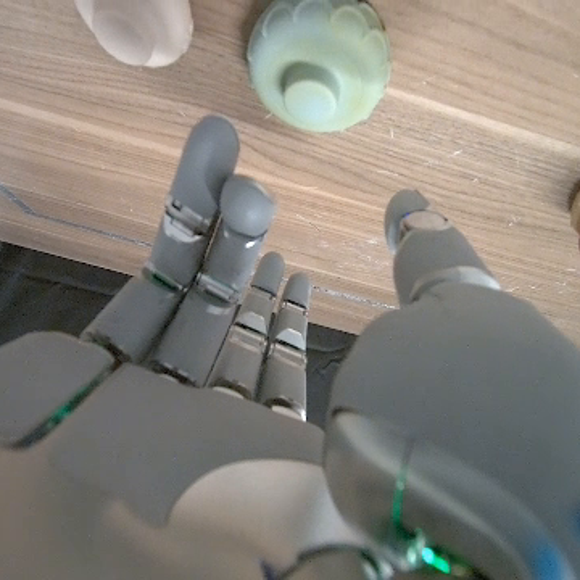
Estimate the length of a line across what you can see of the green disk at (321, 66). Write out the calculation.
Real size ~ 6.1 cm
Endpoints: (248, 66), (390, 66)
Size in the image = 390 - 248 = 142 px
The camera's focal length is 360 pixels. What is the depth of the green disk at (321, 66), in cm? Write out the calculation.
Depth = focal length * real size / size in the image = 360 * 6.1 / 142 = 15.5 cm
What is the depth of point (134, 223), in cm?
44.8
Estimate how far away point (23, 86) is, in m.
0.245
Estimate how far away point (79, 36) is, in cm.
19.3
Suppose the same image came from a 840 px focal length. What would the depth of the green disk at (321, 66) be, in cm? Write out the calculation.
Depth = focal length * real size / size in the image = 840 * 6.1 / 142 = 36.1 cm
